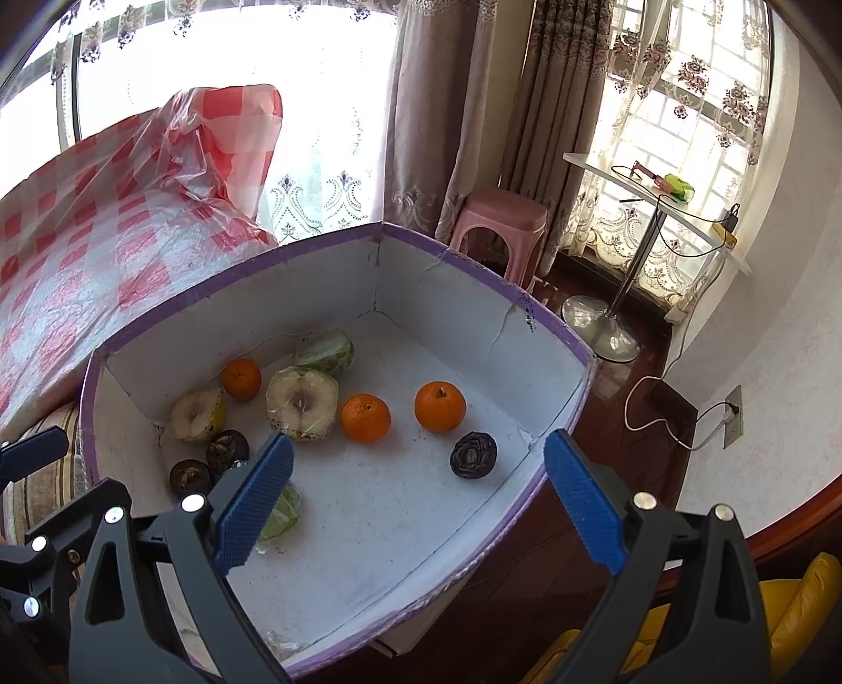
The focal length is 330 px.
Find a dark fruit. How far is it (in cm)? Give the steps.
Location: (472, 459)
Endpoints: (452, 451), (496, 459)
Apparent span = sqrt((496 - 452)**2 + (459 - 451)**2) = 45 px
True span ~ 3.5 cm
Depth = focal length * true span / apparent span = 330 * 3.5 / 45 = 25.7 cm
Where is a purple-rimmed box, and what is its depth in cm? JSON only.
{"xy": [390, 528], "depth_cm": 21.7}
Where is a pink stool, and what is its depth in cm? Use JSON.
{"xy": [515, 217], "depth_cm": 97.0}
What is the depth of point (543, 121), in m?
1.031
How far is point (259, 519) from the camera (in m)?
0.079
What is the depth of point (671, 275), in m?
1.237
